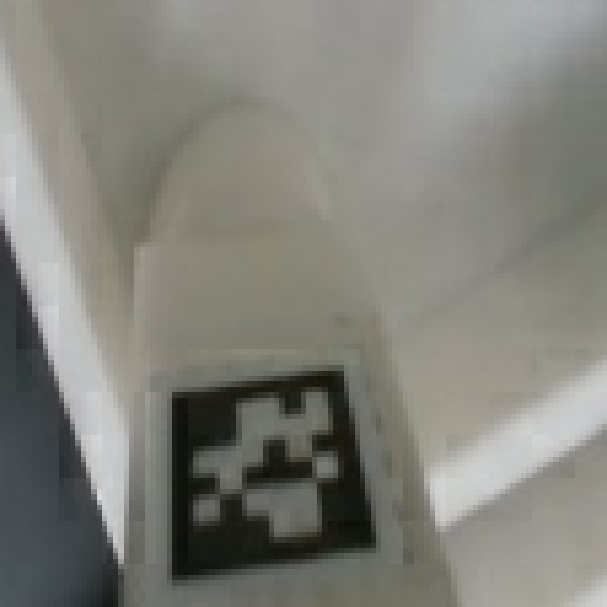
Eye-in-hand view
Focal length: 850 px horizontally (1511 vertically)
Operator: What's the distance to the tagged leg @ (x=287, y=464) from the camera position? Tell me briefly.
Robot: 8.7 cm or so.
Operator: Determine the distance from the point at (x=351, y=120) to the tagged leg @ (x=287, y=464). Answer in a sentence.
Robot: My estimate is 6.7 cm.
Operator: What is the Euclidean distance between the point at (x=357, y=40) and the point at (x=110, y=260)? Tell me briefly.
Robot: About 4.6 cm, straight-line.
